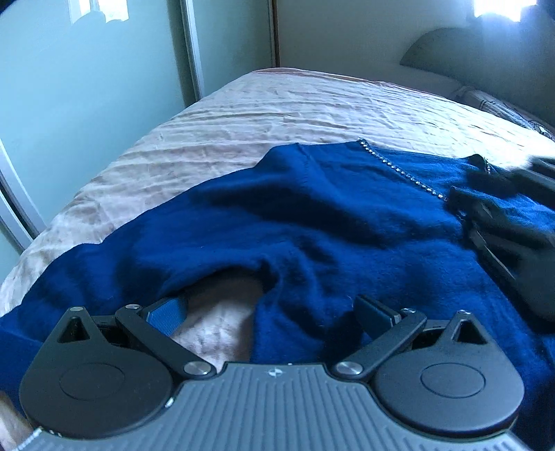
> Is the surface at 80,280 nearer the camera than the surface at 419,150, or is it the reverse? Answer in a sentence.
In the depth comparison of the surface at 80,280 and the surface at 419,150, the closer one is the surface at 80,280.
> Give me the direct distance from the surface at 156,150 to the surface at 80,280. Answer in millimetres. Roughly is fine. Answer in a sentence.
As the crow flies, the surface at 156,150 to the surface at 80,280 is 209 millimeters.
> What's the distance to the surface at 464,77 from the camera position? Answer in millimetres. Roughly is fine. Answer in a sentence.
The picture puts the surface at 464,77 at a depth of 947 millimeters.
> Give me the depth of the surface at 262,123. Answer in millimetres. Roughly is fine. Answer in a sentence.
The surface at 262,123 appears at a camera distance of 354 millimeters.
> Pick the farther one: the surface at 120,232 or the surface at 156,150. Answer in a sentence.
From the camera's viewpoint, the farther of the surface at 120,232 and the surface at 156,150 is the surface at 156,150.
> How far from the camera would you say the surface at 429,267 is? Answer in millimetres. Roughly is fine. Answer in a sentence.
The depth of the surface at 429,267 is 167 millimeters.
